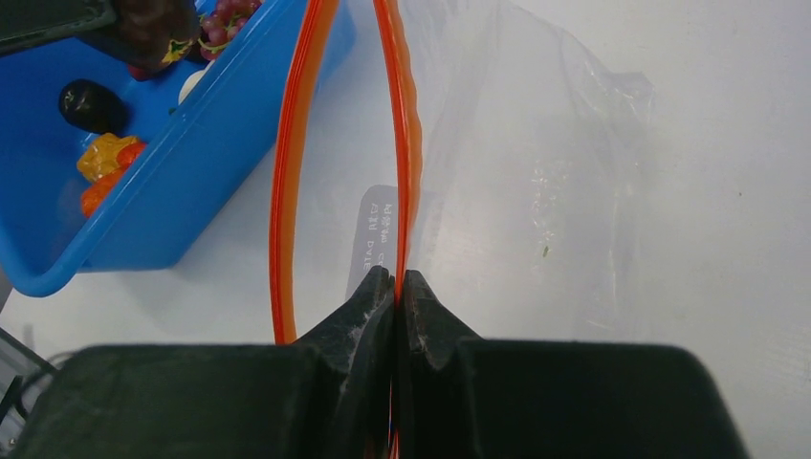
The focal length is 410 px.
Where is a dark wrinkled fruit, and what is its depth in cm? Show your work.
Location: (91, 105)
Edges: (84, 129), (102, 86)
Span in pixels = √((102 − 84)² + (129 − 86)²) = 47 px
True span ≈ 5.6 cm
Depth = focal length × true span ÷ span in pixels = 410 × 5.6 ÷ 47 = 48.9 cm
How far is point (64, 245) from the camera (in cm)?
38.3
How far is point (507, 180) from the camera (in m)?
0.347
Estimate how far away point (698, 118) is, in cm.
31.1
